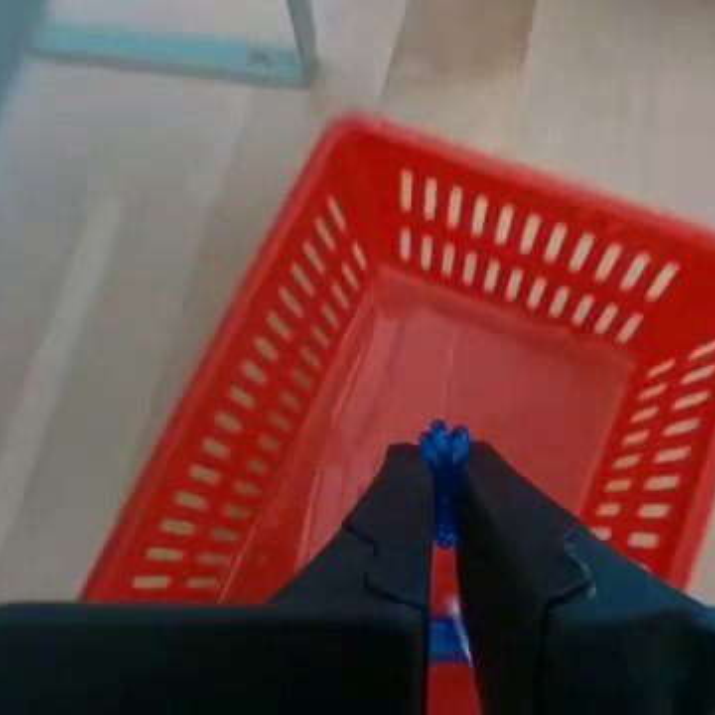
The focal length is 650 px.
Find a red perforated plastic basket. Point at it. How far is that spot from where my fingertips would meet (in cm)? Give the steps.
Where the fingertips would meet: pixel (439, 476), depth: about 11.0 cm
Red perforated plastic basket: pixel (467, 294), depth: about 20.3 cm
Forward = object depth - fingertip depth = 20.3 - 11.0 = 9.3 cm
Right of the fingertips: about 1.8 cm
Down from the fingertips: about -4.1 cm
Total distance = sqrt(forward^2 + right^2 + down^2) = sqrt(9.3^2 + 1.8^2 + (-4.1)^2) = 10.3 cm
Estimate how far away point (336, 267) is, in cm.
18.5
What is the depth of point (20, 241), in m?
0.230
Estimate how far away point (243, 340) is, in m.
0.155
